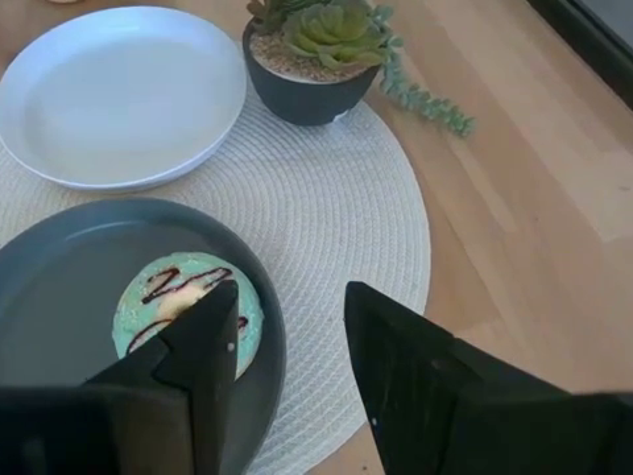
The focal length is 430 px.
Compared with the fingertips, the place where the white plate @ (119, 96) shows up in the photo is higher.
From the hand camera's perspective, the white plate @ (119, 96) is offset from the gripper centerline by 4 centimeters up.
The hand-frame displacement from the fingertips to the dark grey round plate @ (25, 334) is 15 centimeters left, 9 centimeters down and 12 centimeters forward.
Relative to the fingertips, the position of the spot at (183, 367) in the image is lower.
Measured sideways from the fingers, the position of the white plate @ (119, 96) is 12 centimeters left.
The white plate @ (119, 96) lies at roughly 36 centimeters from the camera.
